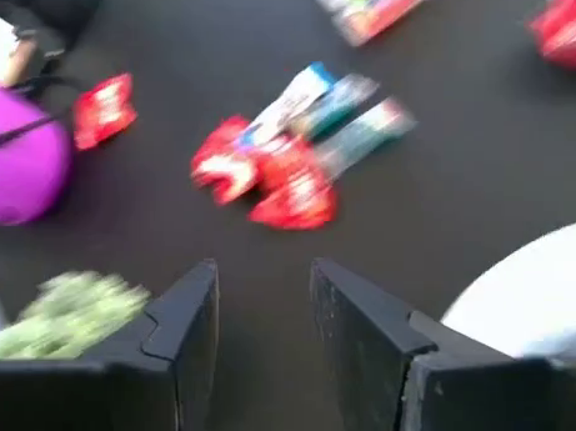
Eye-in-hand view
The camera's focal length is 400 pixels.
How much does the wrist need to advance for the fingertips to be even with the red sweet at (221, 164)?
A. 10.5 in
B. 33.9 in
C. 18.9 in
A
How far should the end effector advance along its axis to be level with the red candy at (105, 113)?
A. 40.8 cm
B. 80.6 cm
A
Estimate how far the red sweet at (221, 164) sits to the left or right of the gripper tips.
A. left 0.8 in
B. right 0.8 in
A
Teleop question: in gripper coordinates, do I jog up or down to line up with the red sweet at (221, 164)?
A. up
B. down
B
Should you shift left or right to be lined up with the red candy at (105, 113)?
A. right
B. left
B
